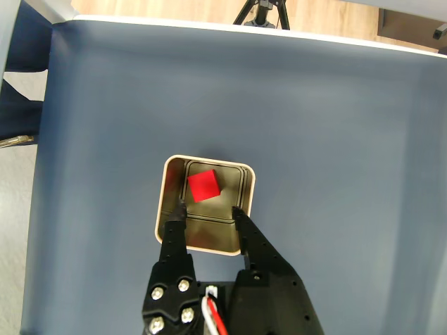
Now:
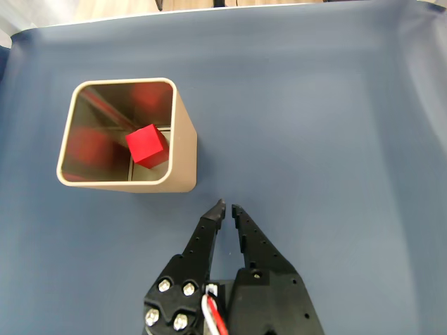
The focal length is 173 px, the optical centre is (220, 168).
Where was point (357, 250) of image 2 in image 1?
[366, 269]
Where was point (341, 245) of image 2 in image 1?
[354, 262]
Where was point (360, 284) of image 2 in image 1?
[359, 291]
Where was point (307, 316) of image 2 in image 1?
on the gripper
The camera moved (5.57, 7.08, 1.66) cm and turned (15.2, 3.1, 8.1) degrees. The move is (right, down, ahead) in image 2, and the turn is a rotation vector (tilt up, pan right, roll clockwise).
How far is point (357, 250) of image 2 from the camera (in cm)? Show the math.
Match in image 1: (366, 269)
Lens distortion: small
Corrected for the turn = (366, 269) rotated by (-15.2, -3.1, -8.1) degrees = (395, 309)
Shift in y = 309 - 250 = 59 px
Pixels from centre = 309 - 168 = 141 px
Depth = (focal length * move down - pixels from centre * move ahead) / shift = (173 * 7.08 - 141 * 1.66) / 59 = (1224.84 - 234.06) / 59 = 990.78 / 59 = 16.8 cm
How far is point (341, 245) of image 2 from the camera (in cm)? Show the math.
Match in image 1: (354, 262)
Lens distortion: small
Corrected for the turn = (354, 262) rotated by (-15.2, -3.1, -8.1) degrees = (379, 302)
Shift in y = 302 - 245 = 57 px
Pixels from centre = 302 - 168 = 134 px
Depth = (focal length * move down - pixels from centre * move ahead) / shift = (173 * 7.08 - 134 * 1.66) / 57 = (1224.84 - 222.44) / 57 = 1002.4 / 57 = 17.6 cm
